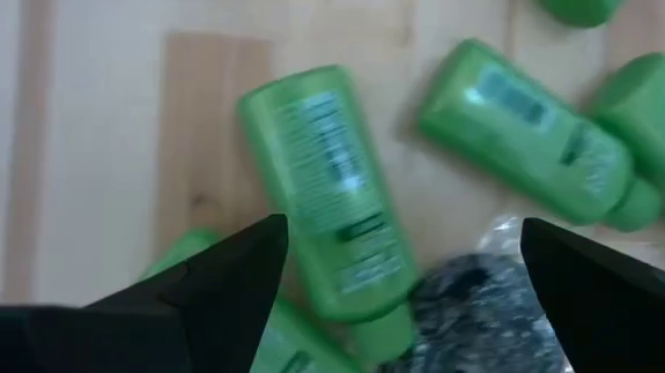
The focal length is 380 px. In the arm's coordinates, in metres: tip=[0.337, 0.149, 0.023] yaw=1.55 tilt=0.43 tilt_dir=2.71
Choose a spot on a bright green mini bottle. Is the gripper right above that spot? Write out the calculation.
Bright green mini bottle: pixel (651, 109)
Where the gripper would land: (394, 227)
Offset right in the image ≈ 0.098 m
Offset up in the image ≈ 0.043 m
Image right, in the arm's axes = (cos(yaw), sin(yaw)) = (cos(1.55), sin(1.55)) = (0.021, 1.000)
Image up, in the arm's axes = (-sin(yaw), cos(yaw)) = (-1.000, 0.021)
Move = offset right * image right + offset up * image up = 0.098 * (0.021, 1.000) + 0.043 * (-1.000, 0.021) = (-0.041, 0.099) m
Target = tip + move = (0.337, 0.149) + (-0.041, 0.099) = (0.296, 0.248) m
Distance to move = sqrt((-0.041)^2 + 0.099^2) = 0.107 m
Lined up (within 0.02 m)? 0.107 >= 0.02, so no
